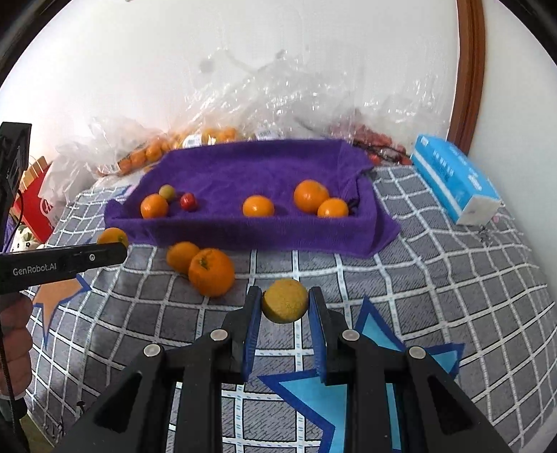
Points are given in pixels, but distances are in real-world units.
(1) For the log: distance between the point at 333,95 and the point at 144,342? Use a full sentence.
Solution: The real-world distance between the point at 333,95 and the point at 144,342 is approximately 16.2 inches.
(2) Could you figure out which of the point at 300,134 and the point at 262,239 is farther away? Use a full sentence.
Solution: Given the point at 300,134 and the point at 262,239, the farther one from the lens is the point at 300,134.
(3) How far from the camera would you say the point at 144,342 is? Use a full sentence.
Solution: The distance from the camera to the point at 144,342 comes out to 6.1 inches.
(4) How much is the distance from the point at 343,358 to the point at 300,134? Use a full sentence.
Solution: Taking depth into account, the point at 343,358 and the point at 300,134 are 15.1 inches apart.
